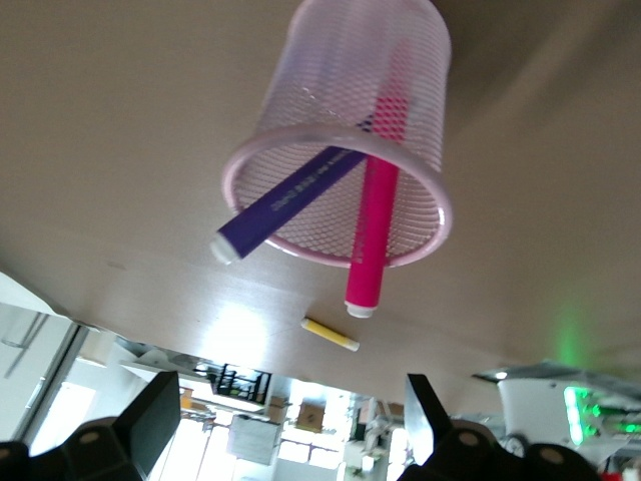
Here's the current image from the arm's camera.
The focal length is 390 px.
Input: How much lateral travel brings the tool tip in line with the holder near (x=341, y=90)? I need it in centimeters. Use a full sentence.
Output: The off-center distance of the holder near (x=341, y=90) from the gripper centerline is 1.7 cm to the right.
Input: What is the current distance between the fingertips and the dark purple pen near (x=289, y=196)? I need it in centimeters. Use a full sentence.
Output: Measured from the fingertips, the dark purple pen near (x=289, y=196) is 7.9 cm away.
